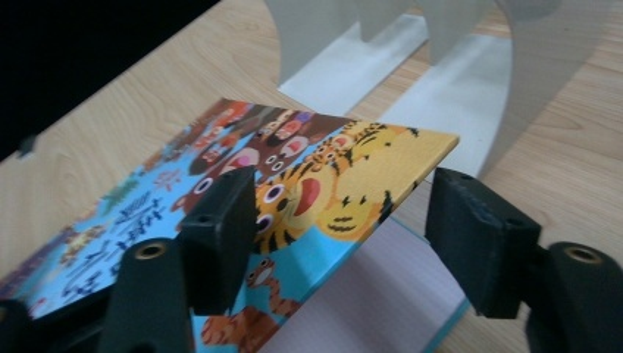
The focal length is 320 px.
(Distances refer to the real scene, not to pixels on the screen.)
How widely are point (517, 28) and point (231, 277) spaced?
0.417 feet

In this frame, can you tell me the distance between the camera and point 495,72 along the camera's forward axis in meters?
0.221

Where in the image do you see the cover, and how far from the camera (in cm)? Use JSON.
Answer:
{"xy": [346, 177], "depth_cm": 11.7}

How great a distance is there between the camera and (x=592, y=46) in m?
0.195

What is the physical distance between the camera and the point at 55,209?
32.3cm

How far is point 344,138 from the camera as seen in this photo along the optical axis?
15.0cm

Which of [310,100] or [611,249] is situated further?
[310,100]

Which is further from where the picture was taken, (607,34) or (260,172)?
(607,34)

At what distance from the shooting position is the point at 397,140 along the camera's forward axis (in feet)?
0.398

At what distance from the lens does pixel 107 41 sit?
2.097 feet

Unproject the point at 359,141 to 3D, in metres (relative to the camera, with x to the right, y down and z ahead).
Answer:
(0.021, -0.015, 0.138)

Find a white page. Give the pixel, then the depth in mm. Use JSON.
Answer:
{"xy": [366, 294], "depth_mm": 163}

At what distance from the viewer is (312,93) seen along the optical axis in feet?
0.921

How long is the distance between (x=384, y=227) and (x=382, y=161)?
0.238 ft

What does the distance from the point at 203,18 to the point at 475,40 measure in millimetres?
411

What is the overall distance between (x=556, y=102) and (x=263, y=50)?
0.283 m

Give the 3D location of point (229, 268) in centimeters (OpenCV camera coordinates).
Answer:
(-2.0, 2.3, 7.9)

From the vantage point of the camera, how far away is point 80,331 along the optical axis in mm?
64

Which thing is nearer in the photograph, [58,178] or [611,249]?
[611,249]
